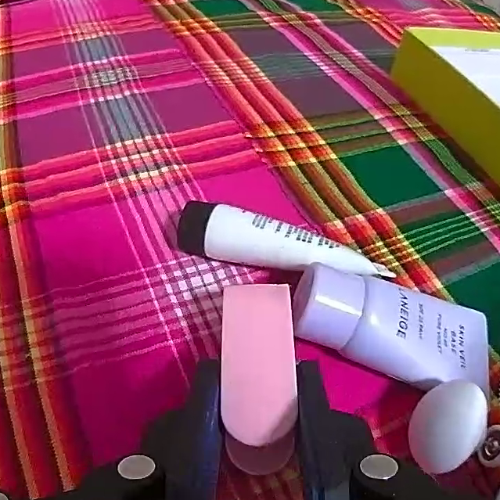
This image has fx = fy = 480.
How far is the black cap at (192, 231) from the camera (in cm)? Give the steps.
True size ≈ 1.7 cm
Edge pixels: (188, 253), (198, 201)
Size in the image = √((198 − 188)² + (253 − 201)²) = 53 px
Depth = focal length × true size ÷ size in the image = 480 × 1.7 ÷ 53 = 15.4 cm
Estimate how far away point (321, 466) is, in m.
0.082
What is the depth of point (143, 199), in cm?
17.7
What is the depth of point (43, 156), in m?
0.187
